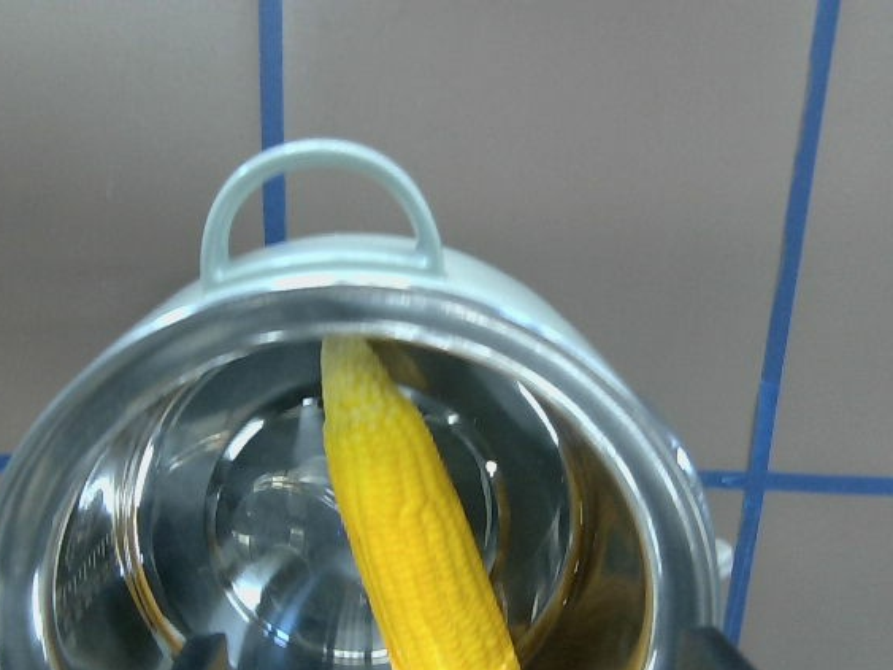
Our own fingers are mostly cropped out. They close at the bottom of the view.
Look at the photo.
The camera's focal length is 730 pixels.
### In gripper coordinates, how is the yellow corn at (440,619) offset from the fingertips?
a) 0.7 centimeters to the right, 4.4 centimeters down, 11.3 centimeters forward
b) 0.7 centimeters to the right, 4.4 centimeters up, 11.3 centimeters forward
a

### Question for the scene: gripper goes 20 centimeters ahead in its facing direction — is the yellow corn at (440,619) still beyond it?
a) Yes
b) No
b

